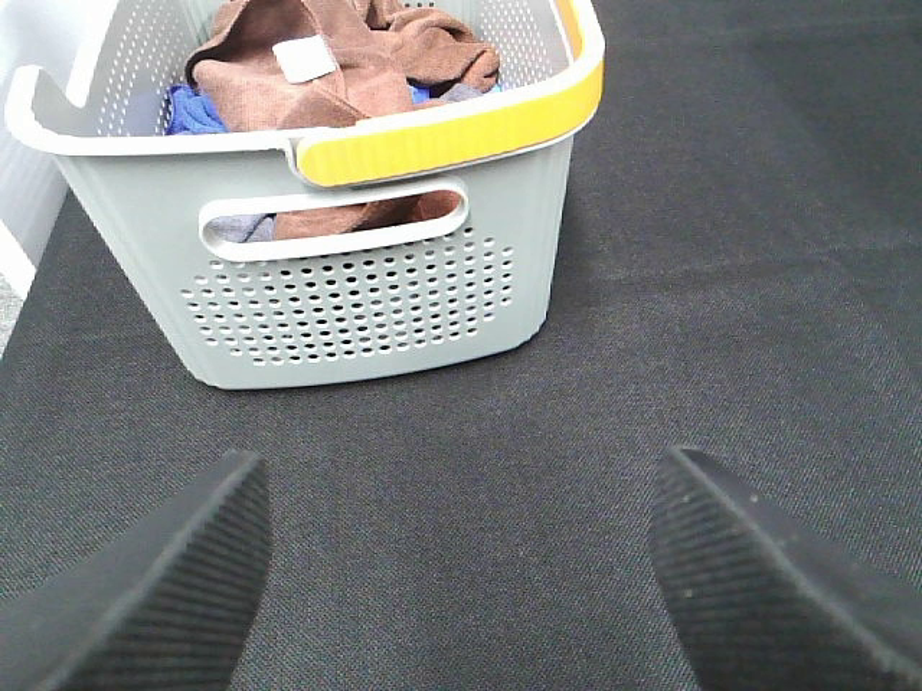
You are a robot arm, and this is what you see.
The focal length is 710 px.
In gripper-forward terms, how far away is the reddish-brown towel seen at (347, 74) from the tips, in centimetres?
Roughly 42.4 cm.
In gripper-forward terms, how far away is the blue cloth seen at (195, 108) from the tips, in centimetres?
Roughly 40.7 cm.
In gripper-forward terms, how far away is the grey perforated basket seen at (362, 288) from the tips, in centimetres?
Roughly 24.3 cm.
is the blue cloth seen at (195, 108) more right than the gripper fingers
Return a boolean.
false
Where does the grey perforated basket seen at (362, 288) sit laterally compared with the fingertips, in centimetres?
Should be 4.6 cm to the left.
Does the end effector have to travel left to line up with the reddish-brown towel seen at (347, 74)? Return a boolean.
true
